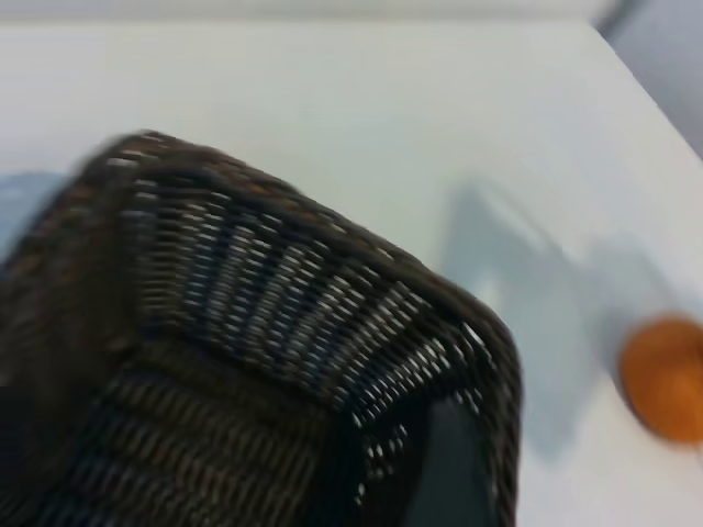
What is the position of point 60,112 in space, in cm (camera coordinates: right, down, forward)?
(-13.6, -6.3, 26.2)

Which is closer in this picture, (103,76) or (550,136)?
(103,76)

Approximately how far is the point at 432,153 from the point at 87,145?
19.2 cm

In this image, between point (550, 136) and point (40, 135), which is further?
point (550, 136)

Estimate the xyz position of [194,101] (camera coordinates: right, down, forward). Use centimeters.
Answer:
(-8.5, -7.7, 29.7)

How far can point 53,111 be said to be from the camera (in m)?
0.260

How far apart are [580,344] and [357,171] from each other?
159mm

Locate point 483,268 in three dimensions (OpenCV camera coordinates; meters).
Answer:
(0.071, 0.011, 0.322)

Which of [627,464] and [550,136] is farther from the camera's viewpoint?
[550,136]

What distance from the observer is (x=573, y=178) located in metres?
0.395

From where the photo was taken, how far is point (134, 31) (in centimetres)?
30.0

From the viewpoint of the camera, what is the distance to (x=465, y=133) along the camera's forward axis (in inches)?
14.68

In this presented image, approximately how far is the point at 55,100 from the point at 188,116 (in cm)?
6.0

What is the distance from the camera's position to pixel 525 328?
312 millimetres

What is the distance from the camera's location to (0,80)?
0.831 ft

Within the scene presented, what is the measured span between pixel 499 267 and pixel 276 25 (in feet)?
0.648

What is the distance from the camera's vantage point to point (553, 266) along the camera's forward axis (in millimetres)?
345

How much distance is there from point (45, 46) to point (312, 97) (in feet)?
0.450

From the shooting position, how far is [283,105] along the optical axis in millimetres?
324

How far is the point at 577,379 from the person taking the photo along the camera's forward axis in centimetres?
30.9

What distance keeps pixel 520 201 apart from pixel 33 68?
276mm
